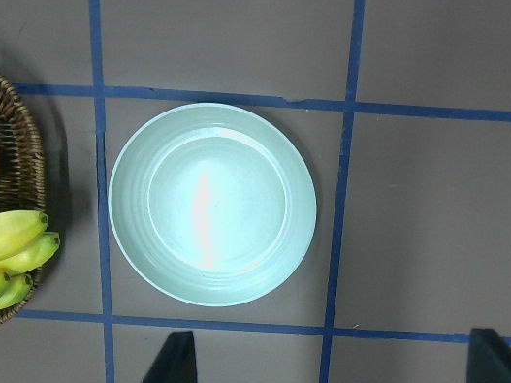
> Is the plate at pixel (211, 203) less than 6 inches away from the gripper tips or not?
No
